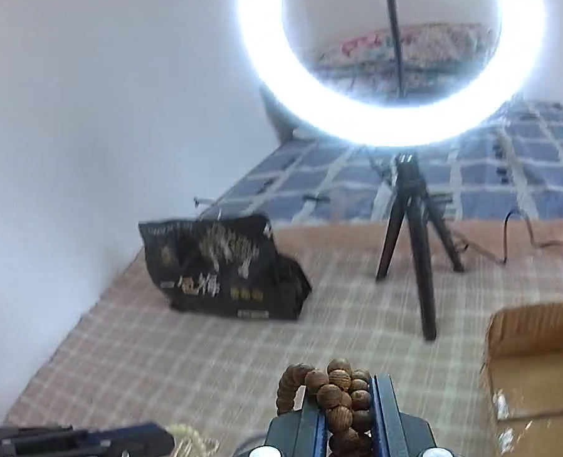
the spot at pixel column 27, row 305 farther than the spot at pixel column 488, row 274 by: 4.0 in
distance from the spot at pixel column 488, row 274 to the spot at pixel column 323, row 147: 31.4 in
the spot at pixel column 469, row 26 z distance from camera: 36.2 in
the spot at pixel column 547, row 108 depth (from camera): 44.7 in
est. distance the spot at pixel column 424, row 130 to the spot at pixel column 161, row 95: 27.5 in
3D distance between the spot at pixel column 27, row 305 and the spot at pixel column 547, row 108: 64.1 in
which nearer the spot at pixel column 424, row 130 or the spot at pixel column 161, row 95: The spot at pixel column 424, row 130
